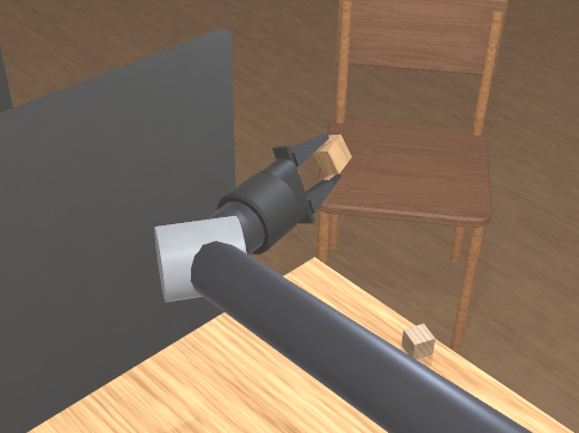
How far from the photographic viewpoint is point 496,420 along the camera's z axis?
59.7cm

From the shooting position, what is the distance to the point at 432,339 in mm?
1141

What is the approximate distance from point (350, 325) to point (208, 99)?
0.65 meters

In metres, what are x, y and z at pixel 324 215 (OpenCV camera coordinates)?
(0.086, -0.003, 2.178)

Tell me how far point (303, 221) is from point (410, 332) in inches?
9.61

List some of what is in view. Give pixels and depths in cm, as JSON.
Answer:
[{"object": "block", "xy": [333, 155], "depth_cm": 104.1}, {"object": "cube", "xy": [418, 341], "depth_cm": 113.7}]

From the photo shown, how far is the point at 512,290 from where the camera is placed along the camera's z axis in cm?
259.9

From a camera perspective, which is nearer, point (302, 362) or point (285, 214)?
point (302, 362)

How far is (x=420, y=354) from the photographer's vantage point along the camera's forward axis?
3.773ft

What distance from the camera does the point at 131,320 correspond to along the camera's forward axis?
4.568 ft

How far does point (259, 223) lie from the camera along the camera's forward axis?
3.000 feet

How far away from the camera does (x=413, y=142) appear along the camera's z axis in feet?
7.82

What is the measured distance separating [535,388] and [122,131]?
4.967 ft

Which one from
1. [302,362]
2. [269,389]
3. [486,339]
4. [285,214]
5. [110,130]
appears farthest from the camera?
[486,339]

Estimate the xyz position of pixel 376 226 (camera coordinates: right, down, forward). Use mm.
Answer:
(282, 31, 2836)

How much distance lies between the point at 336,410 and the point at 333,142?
332 millimetres

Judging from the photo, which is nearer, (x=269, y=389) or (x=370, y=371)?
(x=370, y=371)

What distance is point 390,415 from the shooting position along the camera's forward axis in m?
0.64
